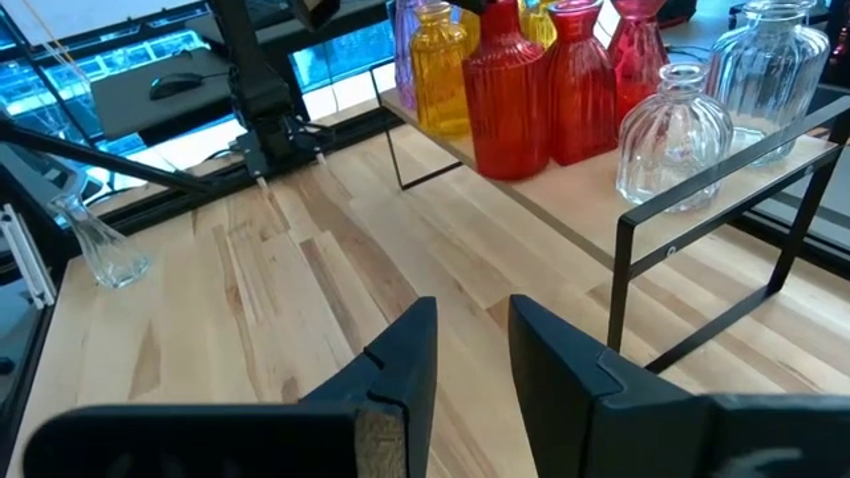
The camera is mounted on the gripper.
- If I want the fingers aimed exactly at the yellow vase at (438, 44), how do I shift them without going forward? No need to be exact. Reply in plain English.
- 6 millimeters left and 84 millimeters up to line up with the yellow vase at (438, 44).
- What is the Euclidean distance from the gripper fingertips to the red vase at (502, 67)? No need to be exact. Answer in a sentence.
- That's about 239 millimeters.
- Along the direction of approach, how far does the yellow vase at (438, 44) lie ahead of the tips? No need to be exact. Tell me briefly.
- Still 312 millimeters.
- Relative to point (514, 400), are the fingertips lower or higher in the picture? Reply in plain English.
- In the picture, the fingertips appear higher than point (514, 400).
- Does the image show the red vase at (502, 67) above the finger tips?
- Yes.
